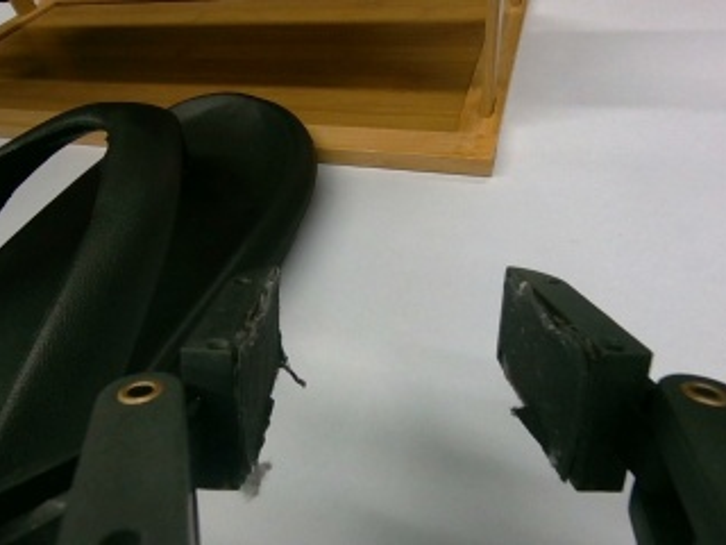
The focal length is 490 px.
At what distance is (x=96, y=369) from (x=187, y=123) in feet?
0.504

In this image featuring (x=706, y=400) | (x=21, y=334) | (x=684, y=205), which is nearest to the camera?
(x=706, y=400)

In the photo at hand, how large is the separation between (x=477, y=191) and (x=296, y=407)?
0.409 feet

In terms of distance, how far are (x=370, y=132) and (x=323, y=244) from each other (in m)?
0.070

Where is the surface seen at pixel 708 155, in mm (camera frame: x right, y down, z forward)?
(153, -52, 221)

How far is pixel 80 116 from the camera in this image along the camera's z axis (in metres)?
0.180

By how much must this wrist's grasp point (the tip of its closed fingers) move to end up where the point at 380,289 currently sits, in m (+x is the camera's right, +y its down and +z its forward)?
(0.001, 0.000, 0.079)

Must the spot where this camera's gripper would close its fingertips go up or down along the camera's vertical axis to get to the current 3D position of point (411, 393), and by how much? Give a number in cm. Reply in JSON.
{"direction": "down", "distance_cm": 3.3}

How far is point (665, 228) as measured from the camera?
7.70 inches

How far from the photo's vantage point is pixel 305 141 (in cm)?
22.9

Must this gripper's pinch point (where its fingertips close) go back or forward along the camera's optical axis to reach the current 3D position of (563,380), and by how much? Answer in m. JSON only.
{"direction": "back", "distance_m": 0.036}

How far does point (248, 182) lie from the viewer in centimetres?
21.0

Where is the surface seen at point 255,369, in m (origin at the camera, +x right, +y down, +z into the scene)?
(-0.017, 0.015, 0.079)

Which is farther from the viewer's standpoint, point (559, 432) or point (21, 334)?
point (21, 334)

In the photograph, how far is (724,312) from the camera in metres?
0.168

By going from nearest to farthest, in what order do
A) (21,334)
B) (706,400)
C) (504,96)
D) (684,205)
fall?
1. (706,400)
2. (21,334)
3. (684,205)
4. (504,96)

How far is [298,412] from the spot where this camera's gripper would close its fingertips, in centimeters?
6.9

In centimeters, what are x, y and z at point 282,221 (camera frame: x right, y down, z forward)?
(-3.2, -2.0, 19.6)

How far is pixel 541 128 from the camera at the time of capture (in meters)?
0.249

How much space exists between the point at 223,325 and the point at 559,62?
284mm

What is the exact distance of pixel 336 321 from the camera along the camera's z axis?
0.185 metres

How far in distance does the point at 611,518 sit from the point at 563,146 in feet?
0.545

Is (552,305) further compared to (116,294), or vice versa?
(116,294)

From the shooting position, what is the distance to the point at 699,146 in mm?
225

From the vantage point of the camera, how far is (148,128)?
18.0 centimetres

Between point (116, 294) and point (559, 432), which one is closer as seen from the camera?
point (559, 432)

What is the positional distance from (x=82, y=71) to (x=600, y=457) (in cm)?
41.3
